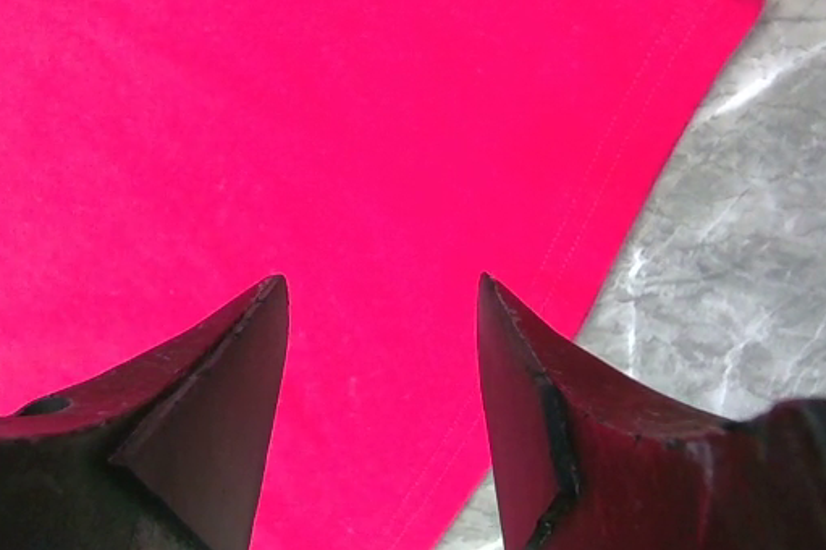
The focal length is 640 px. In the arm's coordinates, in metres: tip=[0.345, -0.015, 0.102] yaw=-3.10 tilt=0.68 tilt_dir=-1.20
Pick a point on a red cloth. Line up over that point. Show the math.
Red cloth: at (186, 63)
Going straight down, the gripper lands at: (452, 207)
Gap right in the picture ≈ -0.106 m
Gap up in the picture ≈ 0.051 m
Picture right, in the arm's axes = (cos(yaw), sin(yaw)) = (cos(-3.10), sin(-3.10)) = (-0.999, -0.042)
Picture up, in the arm's axes = (-sin(yaw), cos(yaw)) = (0.042, -0.999)
Move = gap right * picture right + gap up * picture up = -0.106 * (-0.999, -0.042) + 0.051 * (0.042, -0.999) = (0.108, -0.046) m
Goal = tip + move = (0.345, -0.015) + (0.108, -0.046) = (0.453, -0.061) m
Distance to move = sqrt(0.108^2 + (-0.046)^2) = 0.117 m
Lined up before the move (within 0.02 m)? 0.117 >= 0.02, so no
